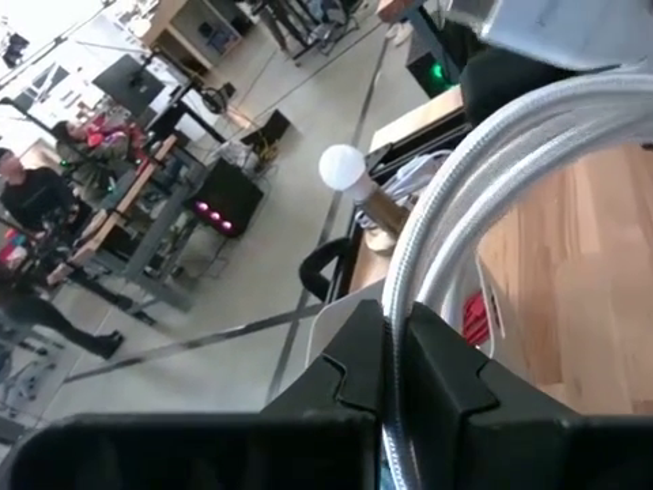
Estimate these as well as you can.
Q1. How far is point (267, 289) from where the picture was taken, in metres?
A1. 2.86

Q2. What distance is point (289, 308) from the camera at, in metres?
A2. 2.54

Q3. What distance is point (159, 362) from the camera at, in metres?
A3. 3.33

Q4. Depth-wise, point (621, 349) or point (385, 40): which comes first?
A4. point (621, 349)

